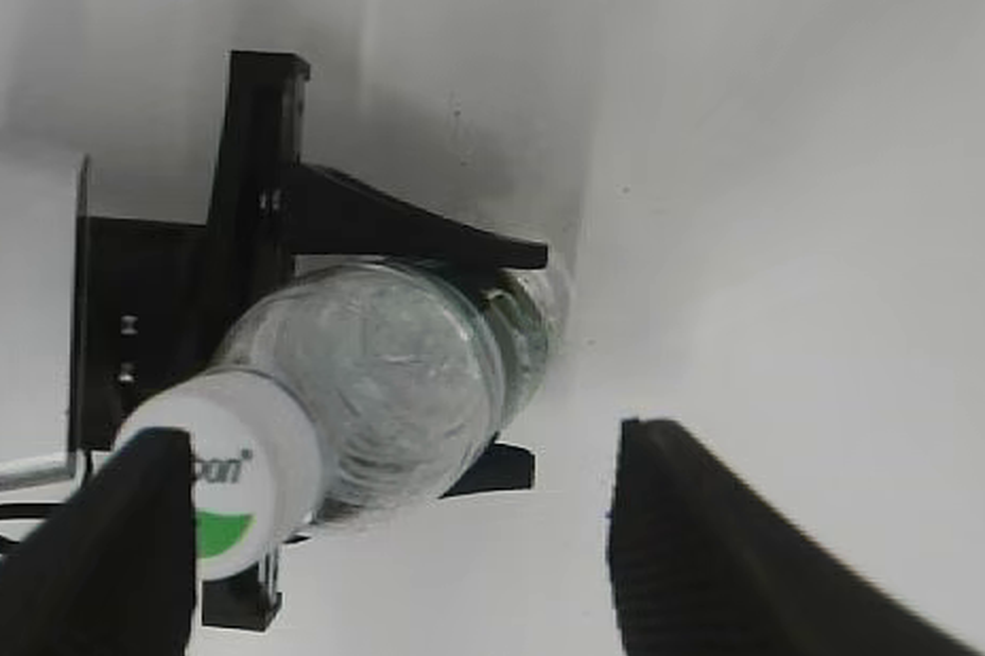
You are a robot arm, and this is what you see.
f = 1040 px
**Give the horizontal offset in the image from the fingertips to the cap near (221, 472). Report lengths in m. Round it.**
left: 0.03 m

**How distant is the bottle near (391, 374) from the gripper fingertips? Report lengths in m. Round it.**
~0.09 m

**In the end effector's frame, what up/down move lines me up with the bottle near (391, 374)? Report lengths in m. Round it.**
down: 0.03 m

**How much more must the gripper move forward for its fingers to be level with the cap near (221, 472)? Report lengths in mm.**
~28 mm

